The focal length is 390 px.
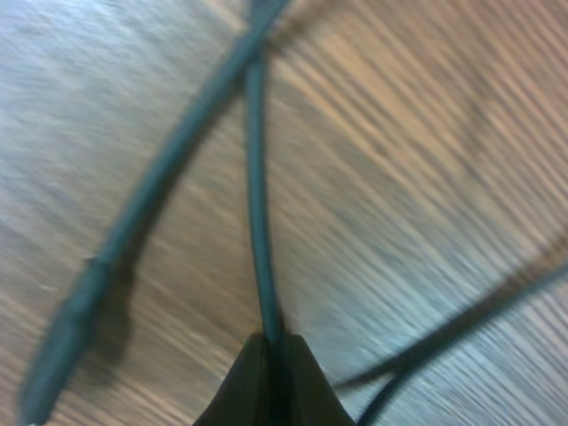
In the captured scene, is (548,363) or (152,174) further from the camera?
(548,363)

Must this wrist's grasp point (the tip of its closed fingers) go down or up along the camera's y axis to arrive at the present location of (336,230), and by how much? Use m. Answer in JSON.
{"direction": "up", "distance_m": 0.030}

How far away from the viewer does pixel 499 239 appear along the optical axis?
98 millimetres

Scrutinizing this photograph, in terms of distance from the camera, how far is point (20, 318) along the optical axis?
0.289ft

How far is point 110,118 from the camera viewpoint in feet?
0.266

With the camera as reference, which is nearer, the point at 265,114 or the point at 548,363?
the point at 265,114

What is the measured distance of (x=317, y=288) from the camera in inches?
3.75

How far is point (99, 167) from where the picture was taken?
3.26 inches

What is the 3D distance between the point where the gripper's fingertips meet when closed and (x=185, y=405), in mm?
28

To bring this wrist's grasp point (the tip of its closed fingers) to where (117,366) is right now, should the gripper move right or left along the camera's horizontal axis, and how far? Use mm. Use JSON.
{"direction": "left", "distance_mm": 39}

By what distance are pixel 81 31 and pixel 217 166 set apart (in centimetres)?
3.8

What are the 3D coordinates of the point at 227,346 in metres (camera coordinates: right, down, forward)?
(-0.014, 0.033, 0.096)

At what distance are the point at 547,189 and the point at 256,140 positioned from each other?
0.243ft

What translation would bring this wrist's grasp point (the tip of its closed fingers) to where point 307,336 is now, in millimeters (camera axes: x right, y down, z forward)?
(8, -3, 3)

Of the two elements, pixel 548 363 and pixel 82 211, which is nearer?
pixel 82 211

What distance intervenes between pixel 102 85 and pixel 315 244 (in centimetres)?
5.9

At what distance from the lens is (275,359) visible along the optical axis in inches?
3.74

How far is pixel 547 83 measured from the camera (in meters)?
0.091

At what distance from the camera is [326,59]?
3.29 inches

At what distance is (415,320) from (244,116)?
0.067m

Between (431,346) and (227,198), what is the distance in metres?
0.067

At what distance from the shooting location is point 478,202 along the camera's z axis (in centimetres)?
9.5

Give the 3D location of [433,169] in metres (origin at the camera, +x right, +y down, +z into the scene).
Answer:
(0.036, -0.010, 0.092)

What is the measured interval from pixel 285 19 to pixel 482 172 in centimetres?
5.8

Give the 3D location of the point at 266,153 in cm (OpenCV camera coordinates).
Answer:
(-0.4, -1.3, 8.7)
